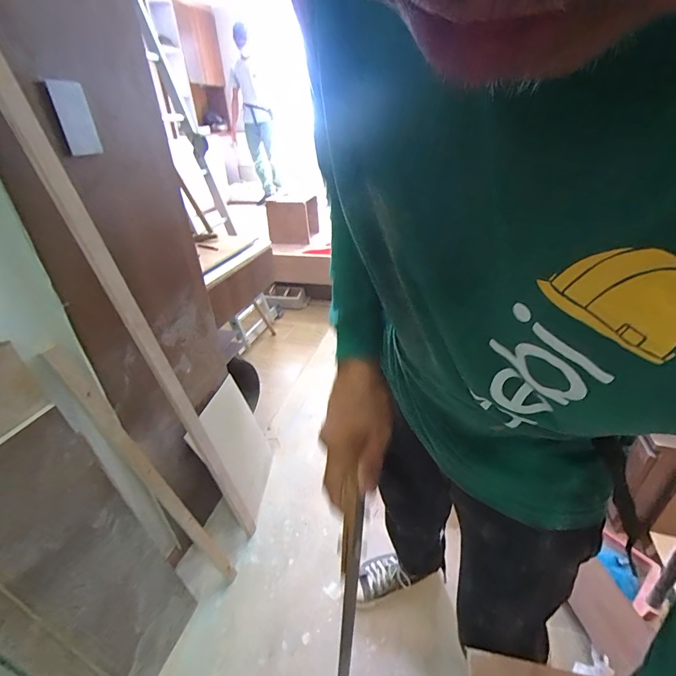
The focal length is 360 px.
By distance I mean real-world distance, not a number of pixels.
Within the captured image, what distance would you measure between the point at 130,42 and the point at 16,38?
276mm

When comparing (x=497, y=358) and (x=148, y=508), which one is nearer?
(x=497, y=358)

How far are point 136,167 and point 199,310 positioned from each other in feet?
1.374

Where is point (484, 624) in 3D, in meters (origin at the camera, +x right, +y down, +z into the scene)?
(0.206, 0.402, 0.507)

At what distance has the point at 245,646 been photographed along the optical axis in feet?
3.172

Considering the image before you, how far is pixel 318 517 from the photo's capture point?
48.87 inches

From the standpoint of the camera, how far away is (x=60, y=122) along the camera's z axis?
0.692 meters

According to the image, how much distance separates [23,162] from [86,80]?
9.06 inches

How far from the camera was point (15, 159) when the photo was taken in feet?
2.059

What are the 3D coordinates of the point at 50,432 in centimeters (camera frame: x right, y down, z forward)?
(-55.5, 18.2, 69.7)

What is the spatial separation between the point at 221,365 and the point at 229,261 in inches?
15.02

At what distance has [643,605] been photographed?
93.1cm

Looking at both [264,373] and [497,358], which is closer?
[497,358]

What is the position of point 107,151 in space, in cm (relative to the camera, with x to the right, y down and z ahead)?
(-50.6, -40.9, 79.2)

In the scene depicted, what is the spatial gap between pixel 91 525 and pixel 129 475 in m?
0.121

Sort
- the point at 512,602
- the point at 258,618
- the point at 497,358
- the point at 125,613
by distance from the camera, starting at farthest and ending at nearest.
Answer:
the point at 258,618 → the point at 125,613 → the point at 512,602 → the point at 497,358

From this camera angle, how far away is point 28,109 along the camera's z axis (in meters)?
0.616

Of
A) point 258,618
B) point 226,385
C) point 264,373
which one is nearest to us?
point 258,618

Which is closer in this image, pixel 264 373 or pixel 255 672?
pixel 255 672

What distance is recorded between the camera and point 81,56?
0.716 m

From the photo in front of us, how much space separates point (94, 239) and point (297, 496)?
1055 mm

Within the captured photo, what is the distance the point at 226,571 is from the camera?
1.113 metres

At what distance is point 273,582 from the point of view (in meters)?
1.094
